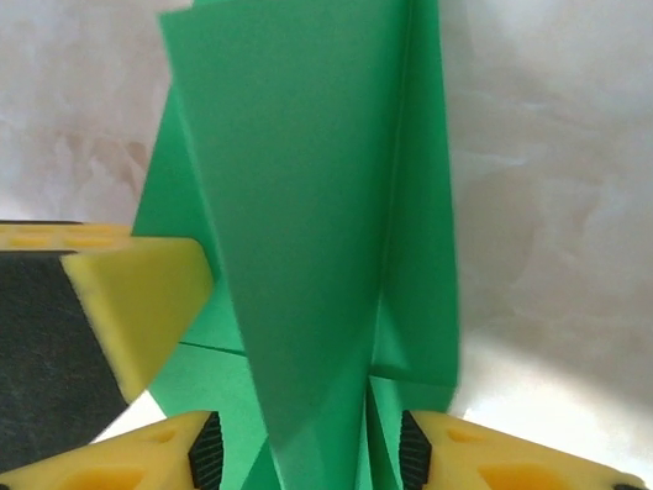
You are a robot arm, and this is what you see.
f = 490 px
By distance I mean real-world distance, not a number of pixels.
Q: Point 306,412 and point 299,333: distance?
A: Roughly 20 millimetres
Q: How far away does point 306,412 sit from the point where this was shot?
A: Roughly 105 millimetres
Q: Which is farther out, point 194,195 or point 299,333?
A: Point 194,195
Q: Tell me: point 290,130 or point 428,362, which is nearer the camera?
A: Point 290,130
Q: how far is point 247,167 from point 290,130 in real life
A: Roughly 12 millimetres
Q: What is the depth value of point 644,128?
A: Roughly 100 millimetres
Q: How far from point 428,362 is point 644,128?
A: Roughly 70 millimetres
